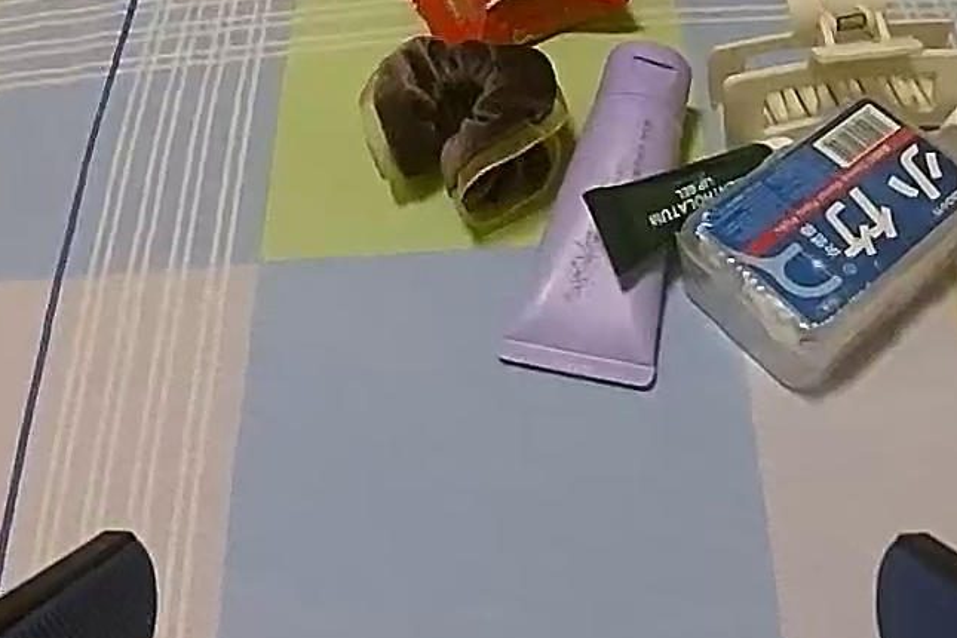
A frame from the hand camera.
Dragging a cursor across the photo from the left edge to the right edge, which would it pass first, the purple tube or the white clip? the purple tube
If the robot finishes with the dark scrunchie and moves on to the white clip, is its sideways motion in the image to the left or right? right
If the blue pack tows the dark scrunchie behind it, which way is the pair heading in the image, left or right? right
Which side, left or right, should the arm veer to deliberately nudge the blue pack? right
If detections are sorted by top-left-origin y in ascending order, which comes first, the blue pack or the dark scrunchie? the dark scrunchie
